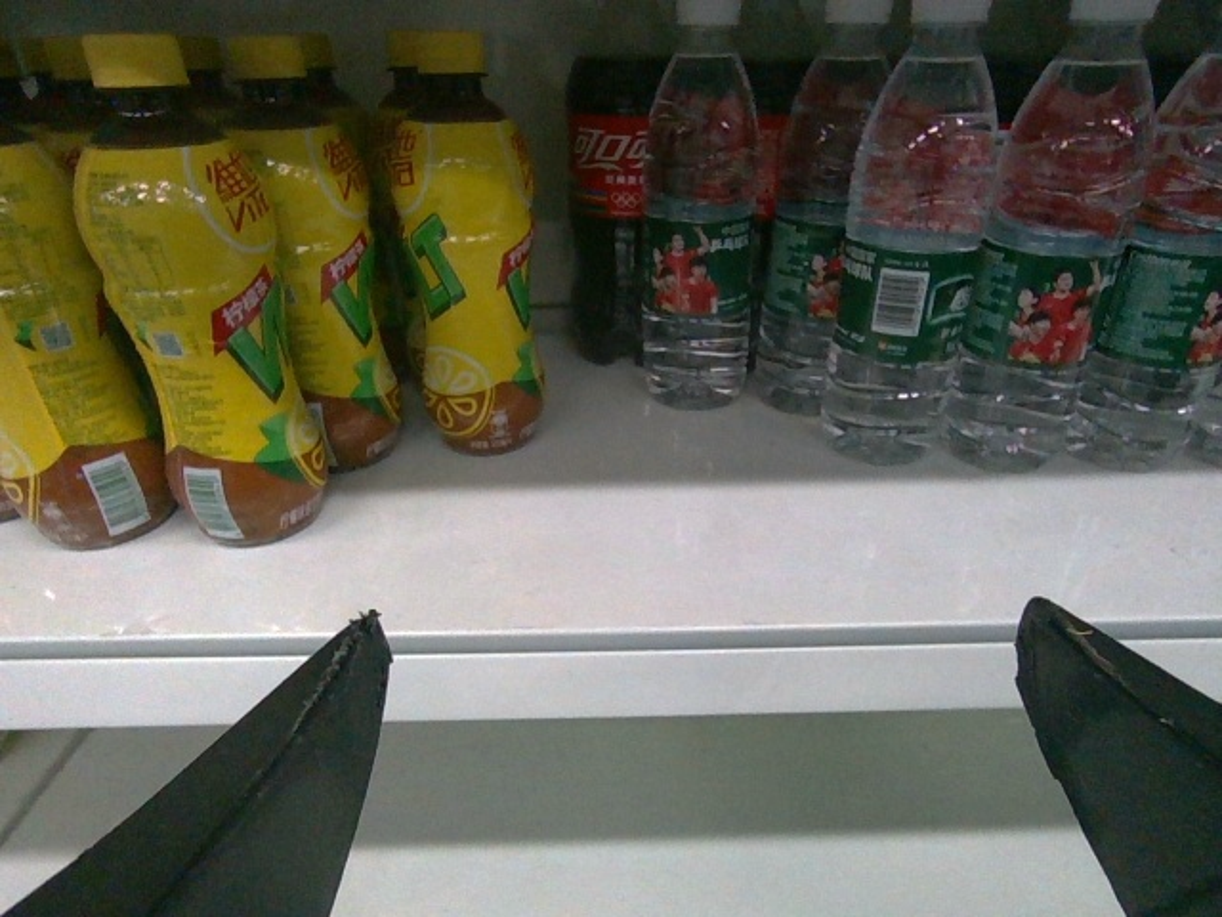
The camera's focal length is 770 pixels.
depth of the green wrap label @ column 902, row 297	14.4 inches
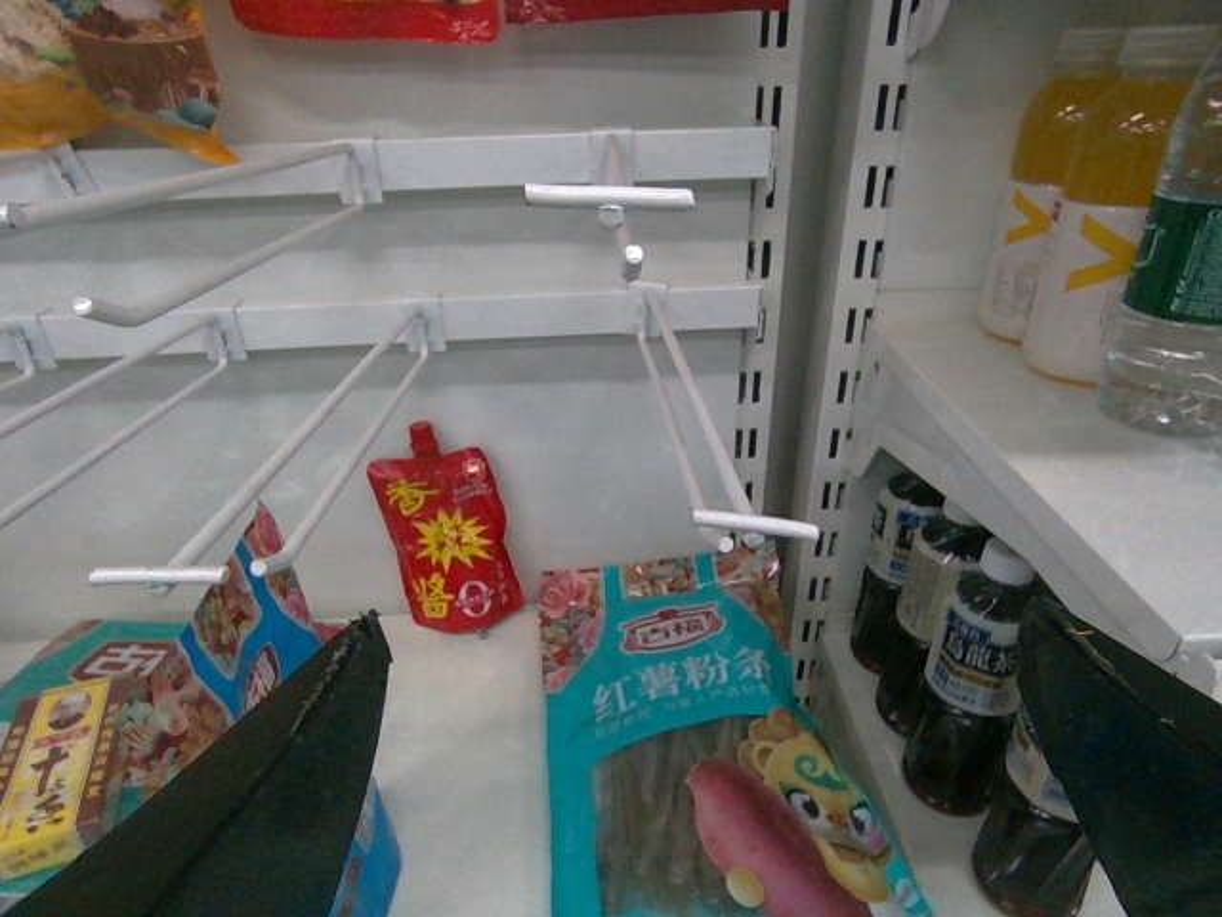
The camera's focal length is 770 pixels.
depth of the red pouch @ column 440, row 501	23.3 inches
